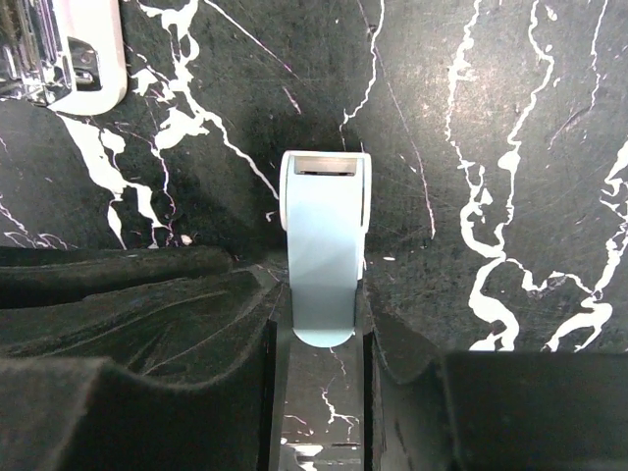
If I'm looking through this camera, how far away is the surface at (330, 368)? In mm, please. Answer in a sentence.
The distance from the camera to the surface at (330, 368) is 208mm.
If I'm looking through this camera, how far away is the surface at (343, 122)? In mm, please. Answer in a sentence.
The distance from the camera to the surface at (343, 122) is 139mm.
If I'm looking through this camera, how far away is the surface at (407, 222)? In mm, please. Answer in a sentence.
The distance from the camera to the surface at (407, 222) is 159mm.
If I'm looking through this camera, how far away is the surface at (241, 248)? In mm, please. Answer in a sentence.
The distance from the camera to the surface at (241, 248) is 170mm.
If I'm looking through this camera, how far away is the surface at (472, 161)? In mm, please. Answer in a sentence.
The distance from the camera to the surface at (472, 161) is 143mm.
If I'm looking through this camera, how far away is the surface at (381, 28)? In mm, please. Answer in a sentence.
The distance from the camera to the surface at (381, 28) is 123mm.
